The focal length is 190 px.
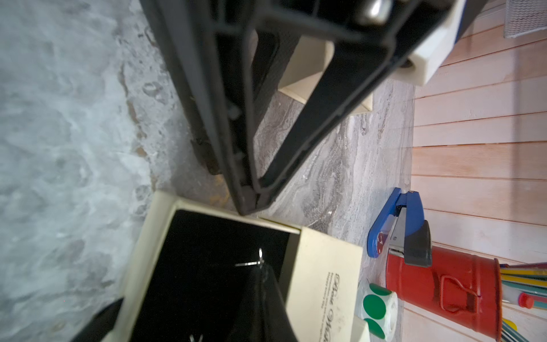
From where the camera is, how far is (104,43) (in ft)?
0.23

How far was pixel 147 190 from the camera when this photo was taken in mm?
81

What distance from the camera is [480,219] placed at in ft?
1.24

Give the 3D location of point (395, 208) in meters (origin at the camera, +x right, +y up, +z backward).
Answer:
(0.216, -0.060, -0.309)

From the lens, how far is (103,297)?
0.07 m

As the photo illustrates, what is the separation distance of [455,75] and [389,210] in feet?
1.29

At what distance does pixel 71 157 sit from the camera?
65mm

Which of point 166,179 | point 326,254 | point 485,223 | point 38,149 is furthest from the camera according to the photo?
point 485,223

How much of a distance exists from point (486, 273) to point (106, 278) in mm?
391

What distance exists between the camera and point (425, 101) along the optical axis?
47.1 centimetres

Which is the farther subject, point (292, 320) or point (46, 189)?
point (292, 320)

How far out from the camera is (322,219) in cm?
17.6

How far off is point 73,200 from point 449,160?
59.8 cm

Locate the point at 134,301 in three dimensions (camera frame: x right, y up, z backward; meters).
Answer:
(-0.046, -0.045, -0.069)

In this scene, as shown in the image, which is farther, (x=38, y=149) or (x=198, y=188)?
(x=198, y=188)

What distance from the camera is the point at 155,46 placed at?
8.2 centimetres

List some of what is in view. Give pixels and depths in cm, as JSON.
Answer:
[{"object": "cream jewelry box", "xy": [325, 284], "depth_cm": 11.4}, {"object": "small silver earring", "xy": [258, 262], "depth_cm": 9.9}]

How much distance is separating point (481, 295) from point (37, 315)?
0.39 meters
